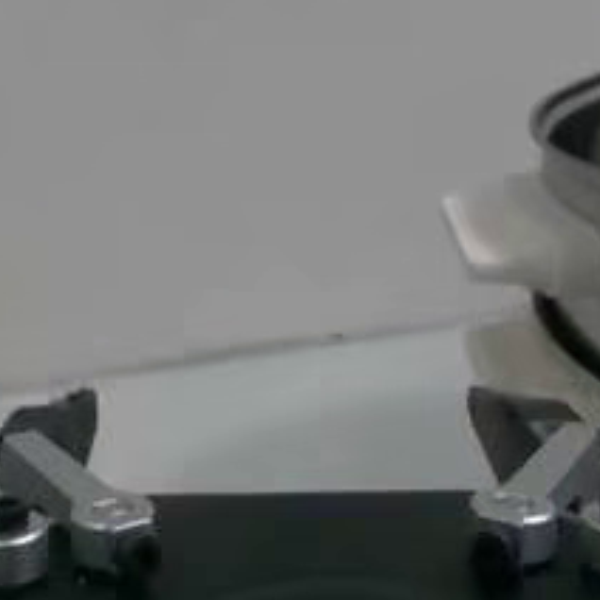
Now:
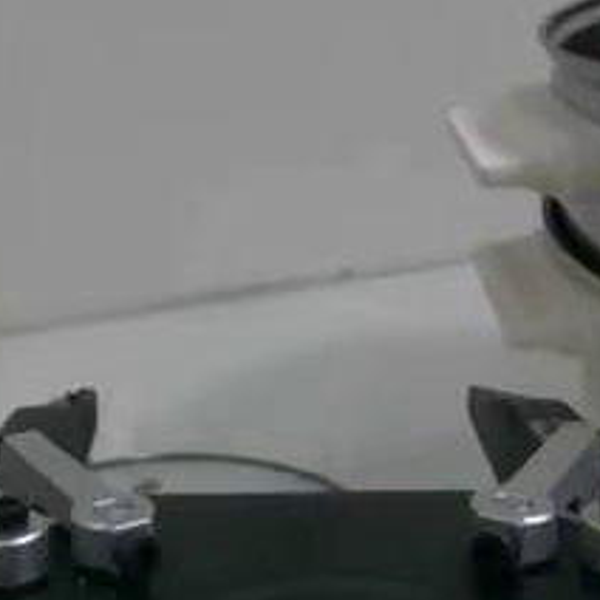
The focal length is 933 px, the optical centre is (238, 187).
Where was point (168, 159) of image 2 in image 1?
[165, 218]
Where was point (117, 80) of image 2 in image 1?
[115, 139]
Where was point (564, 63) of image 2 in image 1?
[553, 157]
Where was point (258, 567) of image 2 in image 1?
on the gripper
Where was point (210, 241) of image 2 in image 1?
[206, 299]
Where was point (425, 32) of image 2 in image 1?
[421, 96]
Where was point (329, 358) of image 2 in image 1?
[322, 421]
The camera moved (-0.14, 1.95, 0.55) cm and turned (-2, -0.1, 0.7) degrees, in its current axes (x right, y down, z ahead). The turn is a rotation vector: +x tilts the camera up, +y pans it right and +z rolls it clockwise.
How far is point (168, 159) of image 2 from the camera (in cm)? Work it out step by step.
In image 1: (165, 218)
Lens distortion: small
Corrected for the turn = (165, 218) rotated by (2, 0.1, -0.7) degrees = (167, 186)
Parallax in y = 186 - 159 = 27 px
Pixels from centre = 186 - 187 = -1 px
Depth = (focal length · move down - pixels from centre · move ahead) / parallax = (933 · 1.95 - (-1) · 0.55) / 27 = (1819.35 - (-0.55)) / 27 = 1819.9 / 27 = 67.4 cm
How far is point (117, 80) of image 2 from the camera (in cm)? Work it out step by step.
In image 1: (115, 139)
Lens distortion: small
Corrected for the turn = (115, 139) rotated by (2, 0.1, -0.7) degrees = (116, 108)
Parallax in y = 108 - 80 = 28 px
Pixels from centre = 108 - 187 = -79 px
Depth = (focal length · move down - pixels from centre · move ahead) / parallax = (933 · 1.95 - (-79) · 0.55) / 28 = (1819.35 - (-43.45)) / 28 = 1862.8 / 28 = 66.5 cm
